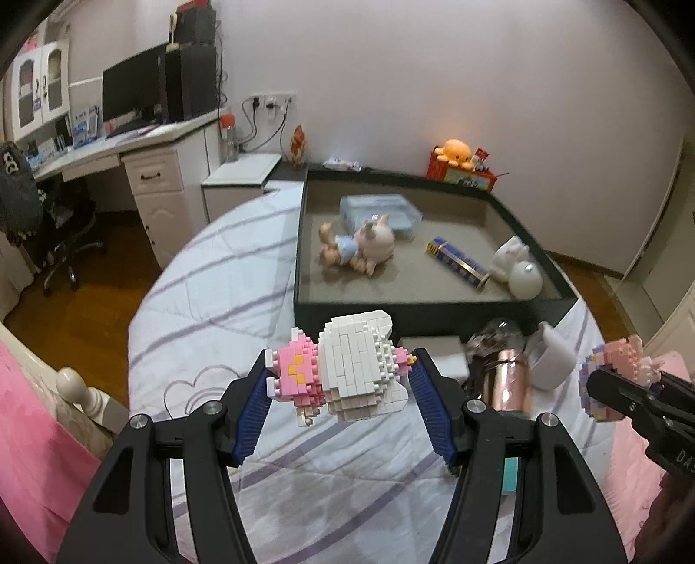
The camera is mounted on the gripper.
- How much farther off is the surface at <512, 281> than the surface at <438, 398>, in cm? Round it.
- by 17 cm
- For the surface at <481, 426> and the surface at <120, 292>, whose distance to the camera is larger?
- The surface at <120, 292> is farther.
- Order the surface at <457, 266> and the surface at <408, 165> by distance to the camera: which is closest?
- The surface at <457, 266>, it seems.
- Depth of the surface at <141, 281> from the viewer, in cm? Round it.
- About 113 cm from the camera.
